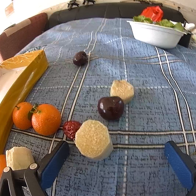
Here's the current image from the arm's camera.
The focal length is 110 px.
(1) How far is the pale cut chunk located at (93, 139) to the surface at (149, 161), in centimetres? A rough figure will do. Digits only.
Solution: 6
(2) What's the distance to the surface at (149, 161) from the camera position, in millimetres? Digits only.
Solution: 88
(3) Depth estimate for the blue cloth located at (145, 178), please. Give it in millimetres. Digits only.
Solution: 78
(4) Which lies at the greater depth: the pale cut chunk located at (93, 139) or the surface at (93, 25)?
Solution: surface at (93, 25)
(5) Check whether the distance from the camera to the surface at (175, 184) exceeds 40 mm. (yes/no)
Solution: Yes
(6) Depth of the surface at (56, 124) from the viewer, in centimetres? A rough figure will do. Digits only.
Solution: 12
